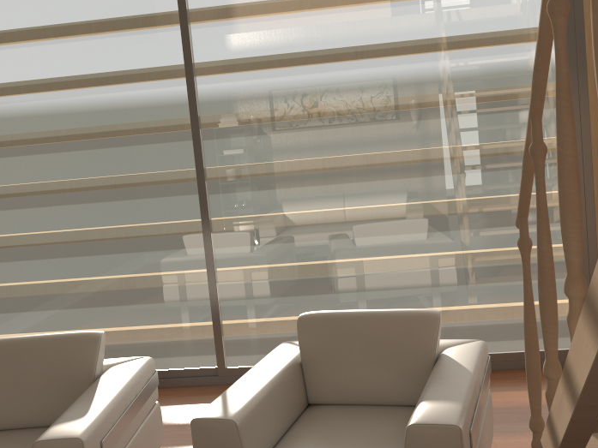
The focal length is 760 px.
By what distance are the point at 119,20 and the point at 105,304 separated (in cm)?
171

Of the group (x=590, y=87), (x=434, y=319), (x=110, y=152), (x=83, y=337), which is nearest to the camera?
(x=434, y=319)

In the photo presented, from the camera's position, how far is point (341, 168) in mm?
4349

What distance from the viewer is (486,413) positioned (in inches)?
111

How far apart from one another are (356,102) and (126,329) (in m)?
1.96

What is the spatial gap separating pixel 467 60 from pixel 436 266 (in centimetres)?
118

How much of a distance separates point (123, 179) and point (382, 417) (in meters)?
2.44

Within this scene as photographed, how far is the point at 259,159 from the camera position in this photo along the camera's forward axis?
4412mm

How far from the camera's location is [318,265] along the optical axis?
14.6 ft

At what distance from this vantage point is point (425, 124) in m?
4.24

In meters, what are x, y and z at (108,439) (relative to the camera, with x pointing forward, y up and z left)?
(2.65, -0.74, 0.65)

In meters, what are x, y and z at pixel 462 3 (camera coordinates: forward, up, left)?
(4.13, 1.21, -0.90)

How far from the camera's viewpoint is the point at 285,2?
4269 millimetres

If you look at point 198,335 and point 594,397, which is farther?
point 198,335

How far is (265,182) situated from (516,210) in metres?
1.44

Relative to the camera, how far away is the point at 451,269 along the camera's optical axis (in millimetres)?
4331

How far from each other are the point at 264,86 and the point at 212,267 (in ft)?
3.65

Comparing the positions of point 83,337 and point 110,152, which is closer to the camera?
point 83,337

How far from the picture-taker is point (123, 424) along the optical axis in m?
2.82

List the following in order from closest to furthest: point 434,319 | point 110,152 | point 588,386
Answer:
point 588,386 < point 434,319 < point 110,152

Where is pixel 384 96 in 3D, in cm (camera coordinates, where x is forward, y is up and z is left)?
(426, 72, -48)

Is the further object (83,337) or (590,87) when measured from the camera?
(590,87)

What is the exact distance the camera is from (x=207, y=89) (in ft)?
14.4
